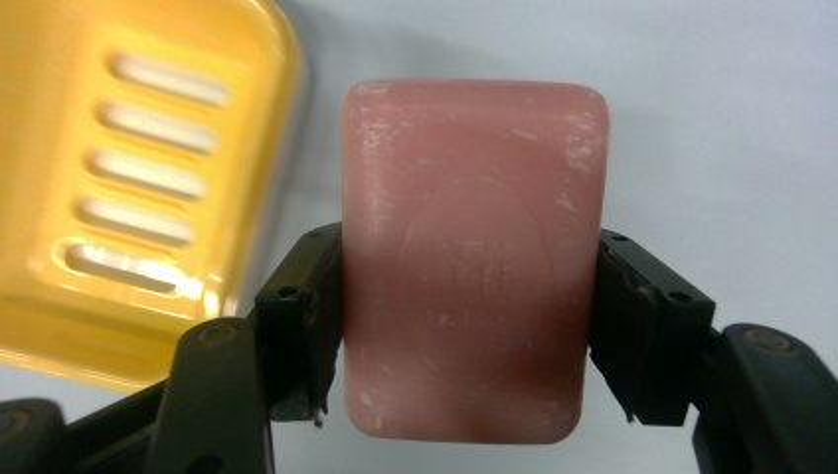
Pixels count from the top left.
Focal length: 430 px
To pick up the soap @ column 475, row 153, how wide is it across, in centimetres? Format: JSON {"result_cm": 4.4}
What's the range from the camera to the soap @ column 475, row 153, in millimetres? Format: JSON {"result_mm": 72}
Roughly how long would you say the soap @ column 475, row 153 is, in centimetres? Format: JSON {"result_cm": 6.5}
